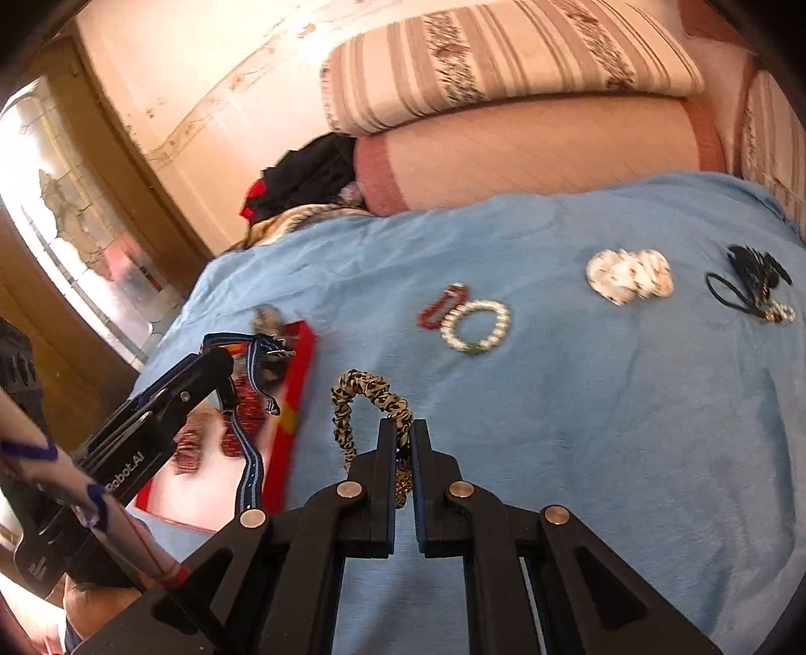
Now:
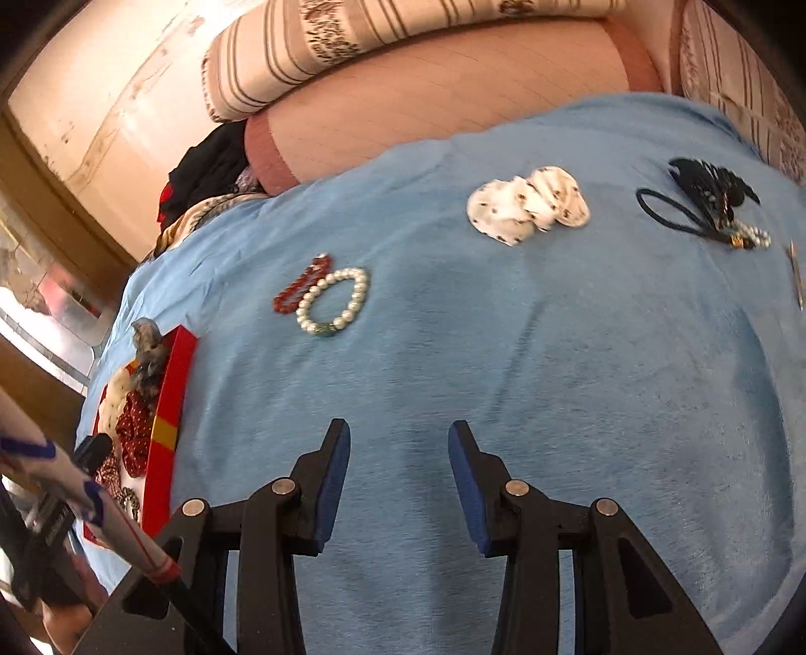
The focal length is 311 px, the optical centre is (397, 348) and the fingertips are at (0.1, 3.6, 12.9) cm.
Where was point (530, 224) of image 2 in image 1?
[634, 291]
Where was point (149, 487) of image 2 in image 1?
[272, 463]
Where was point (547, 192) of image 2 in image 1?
[650, 270]
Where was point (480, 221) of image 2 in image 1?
[596, 282]
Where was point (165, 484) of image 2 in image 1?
[282, 465]
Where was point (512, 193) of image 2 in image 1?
[627, 267]
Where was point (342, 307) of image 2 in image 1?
[487, 332]
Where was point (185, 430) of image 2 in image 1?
[309, 418]
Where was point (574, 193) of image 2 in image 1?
[665, 272]
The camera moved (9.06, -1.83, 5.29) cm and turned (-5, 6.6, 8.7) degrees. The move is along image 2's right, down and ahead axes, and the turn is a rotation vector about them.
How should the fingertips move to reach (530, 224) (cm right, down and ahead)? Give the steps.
Same point in image 1: (634, 291)
Lens distortion: too large to triangulate
Depth by eye ~ 18.7 cm
Right of the camera ~ 9.1 cm
Down from the camera ~ -8.6 cm
Offset = (right, down, depth) - fingertips = (9.1, -8.6, 18.7) - (0.1, 3.6, 12.9) = (9.0, -12.2, 5.8) cm
Between the fingers? no
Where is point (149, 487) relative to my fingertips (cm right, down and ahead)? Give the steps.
Same point in image 1: (272, 463)
Lens distortion: too large to triangulate
Depth by eye ~ 18.6 cm
Right of the camera ~ -21.8 cm
Down from the camera ~ 12.2 cm
Offset = (right, down, depth) - fingertips = (-21.8, 12.2, 18.6) - (0.1, 3.6, 12.9) = (-21.9, 8.6, 5.7) cm
Between the fingers? no
